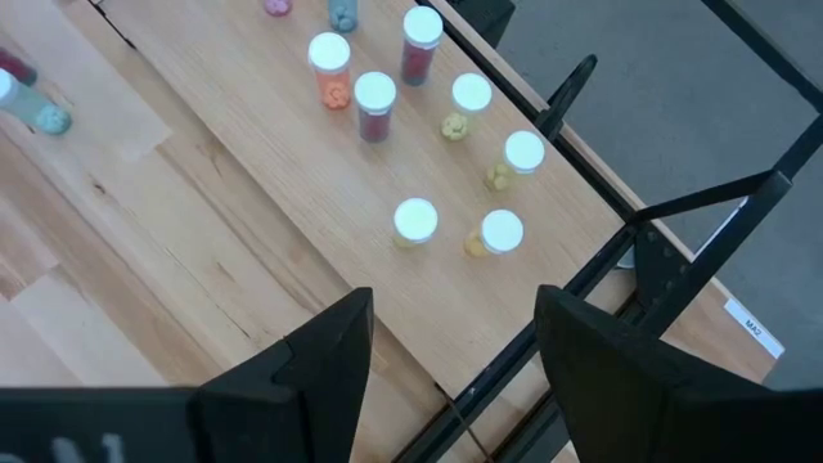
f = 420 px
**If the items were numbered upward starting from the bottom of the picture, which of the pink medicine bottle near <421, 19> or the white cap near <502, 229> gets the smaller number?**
the white cap

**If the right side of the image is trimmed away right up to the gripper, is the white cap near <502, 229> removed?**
yes

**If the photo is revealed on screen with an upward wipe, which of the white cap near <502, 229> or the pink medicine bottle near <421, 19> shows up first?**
the white cap

